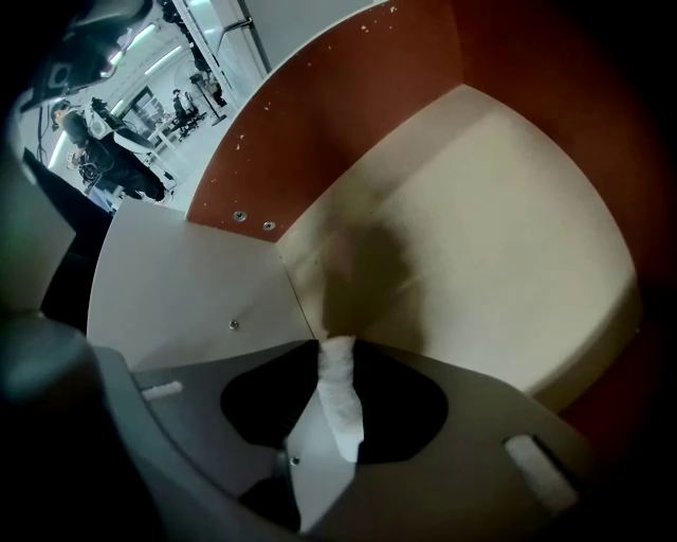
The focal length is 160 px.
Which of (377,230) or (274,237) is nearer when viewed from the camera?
(377,230)

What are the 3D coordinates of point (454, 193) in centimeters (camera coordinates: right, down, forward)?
(7.9, -5.1, 9.1)

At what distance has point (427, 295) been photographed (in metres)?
0.096

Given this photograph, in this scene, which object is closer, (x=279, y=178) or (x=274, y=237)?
(x=279, y=178)

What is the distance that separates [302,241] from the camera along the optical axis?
160 millimetres

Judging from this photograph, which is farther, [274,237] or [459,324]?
[274,237]

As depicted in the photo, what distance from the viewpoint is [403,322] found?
0.103 m

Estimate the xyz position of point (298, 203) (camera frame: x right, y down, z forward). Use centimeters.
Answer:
(-4.0, -6.0, 14.6)

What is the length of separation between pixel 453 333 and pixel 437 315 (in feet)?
0.052

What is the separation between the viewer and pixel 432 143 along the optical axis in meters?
0.096

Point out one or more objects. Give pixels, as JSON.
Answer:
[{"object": "open drawer", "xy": [497, 233]}]

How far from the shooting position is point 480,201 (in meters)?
0.082

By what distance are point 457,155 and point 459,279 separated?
0.300ft

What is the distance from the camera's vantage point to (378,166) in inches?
4.69

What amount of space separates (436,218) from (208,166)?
0.545ft

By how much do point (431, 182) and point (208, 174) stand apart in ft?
0.539

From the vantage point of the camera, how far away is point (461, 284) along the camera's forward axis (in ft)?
0.281

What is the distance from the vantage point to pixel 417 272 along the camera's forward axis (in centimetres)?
10.1
